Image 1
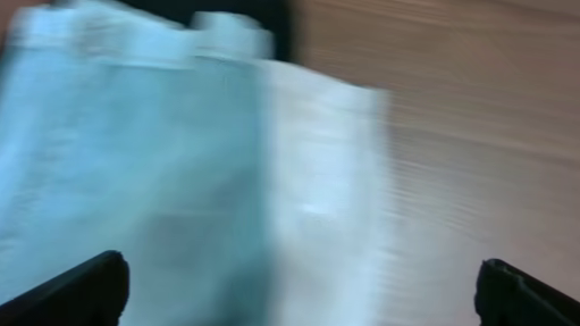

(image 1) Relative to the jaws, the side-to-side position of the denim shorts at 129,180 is 13.2 cm left.
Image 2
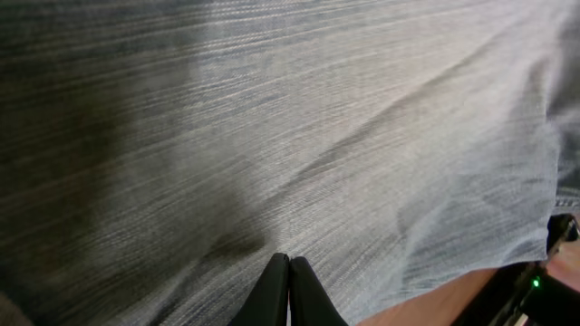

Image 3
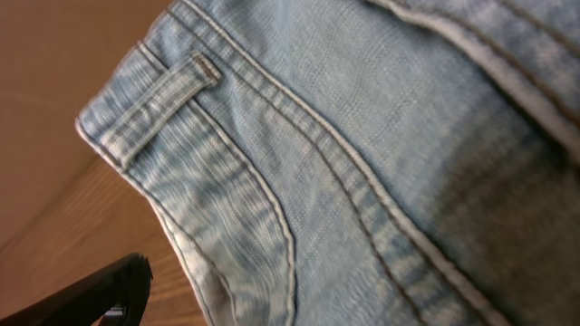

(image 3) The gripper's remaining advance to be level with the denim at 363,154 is 0.8 cm.
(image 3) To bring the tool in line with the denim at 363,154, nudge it right.
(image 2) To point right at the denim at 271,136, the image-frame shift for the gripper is up.
